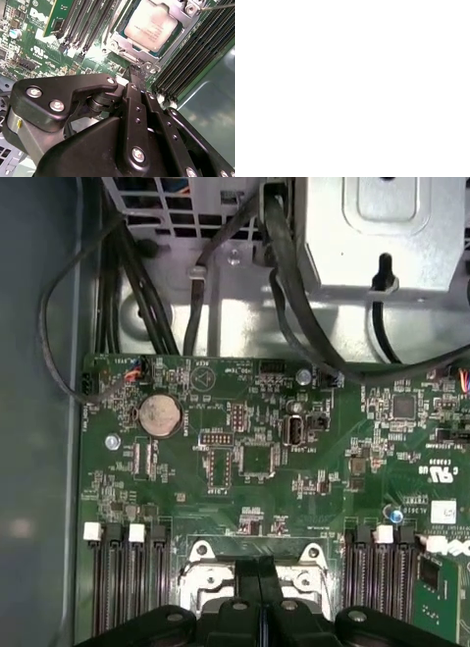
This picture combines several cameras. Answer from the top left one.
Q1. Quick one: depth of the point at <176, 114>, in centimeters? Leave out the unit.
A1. 11.7

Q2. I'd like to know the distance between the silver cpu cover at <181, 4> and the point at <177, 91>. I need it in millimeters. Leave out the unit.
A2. 100

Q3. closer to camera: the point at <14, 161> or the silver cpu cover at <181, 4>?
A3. silver cpu cover at <181, 4>

